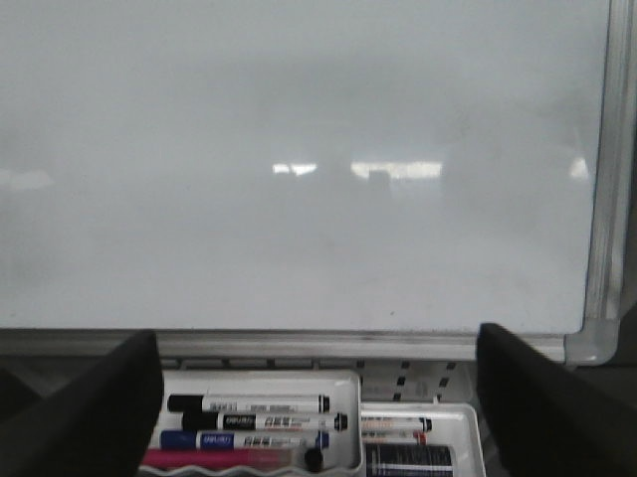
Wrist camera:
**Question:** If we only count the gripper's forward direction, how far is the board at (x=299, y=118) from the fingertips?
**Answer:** 18.7cm

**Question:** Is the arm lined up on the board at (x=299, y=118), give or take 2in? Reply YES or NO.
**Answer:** YES

